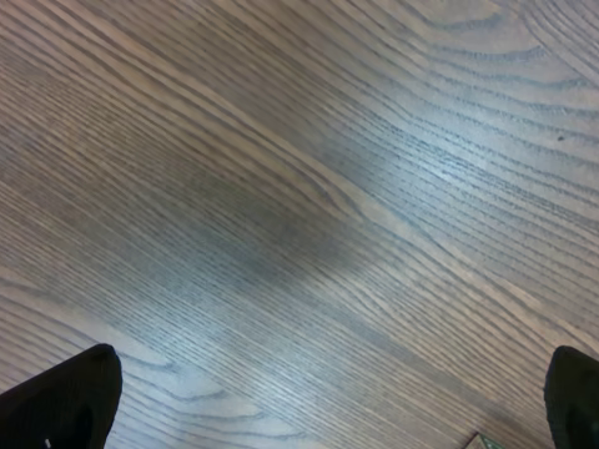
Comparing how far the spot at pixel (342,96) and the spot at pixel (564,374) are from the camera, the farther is the spot at pixel (342,96).
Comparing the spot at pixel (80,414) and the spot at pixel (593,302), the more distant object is the spot at pixel (593,302).
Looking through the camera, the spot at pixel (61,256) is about 10 in away.
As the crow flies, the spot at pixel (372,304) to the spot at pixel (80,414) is 8 in.
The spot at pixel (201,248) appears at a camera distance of 10 in.
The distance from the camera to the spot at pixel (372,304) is 10 in.
